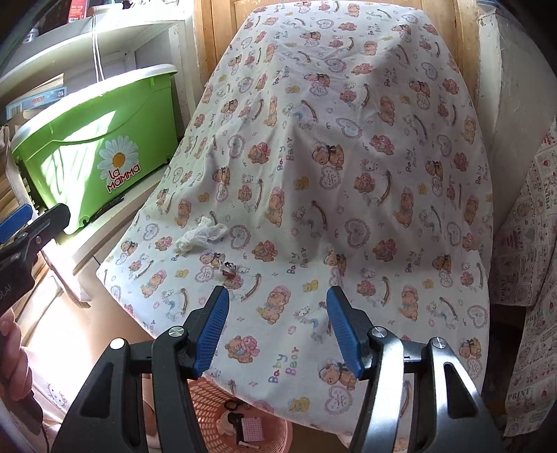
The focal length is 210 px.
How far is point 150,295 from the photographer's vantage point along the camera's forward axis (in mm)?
238

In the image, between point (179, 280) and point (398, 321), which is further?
point (179, 280)

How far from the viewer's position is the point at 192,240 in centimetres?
28.5

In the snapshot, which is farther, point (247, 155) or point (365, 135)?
point (247, 155)

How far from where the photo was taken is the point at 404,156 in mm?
219

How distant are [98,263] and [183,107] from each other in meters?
0.467

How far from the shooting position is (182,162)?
1.249 feet

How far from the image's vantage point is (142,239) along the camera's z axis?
0.317 m

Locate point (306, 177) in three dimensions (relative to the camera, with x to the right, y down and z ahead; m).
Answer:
(0.034, -0.068, 0.246)

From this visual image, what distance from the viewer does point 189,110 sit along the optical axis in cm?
47.9

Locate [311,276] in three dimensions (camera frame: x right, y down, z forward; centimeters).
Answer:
(3.9, 4.9, 24.9)

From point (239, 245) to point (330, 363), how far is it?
19.4cm

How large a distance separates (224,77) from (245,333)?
449 mm

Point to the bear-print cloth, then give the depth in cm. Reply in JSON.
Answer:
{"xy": [348, 174], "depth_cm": 23.2}

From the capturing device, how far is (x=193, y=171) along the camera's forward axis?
1.140 feet

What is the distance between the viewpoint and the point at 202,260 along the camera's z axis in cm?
28.3

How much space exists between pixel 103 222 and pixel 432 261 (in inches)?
23.46

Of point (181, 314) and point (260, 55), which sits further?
point (260, 55)
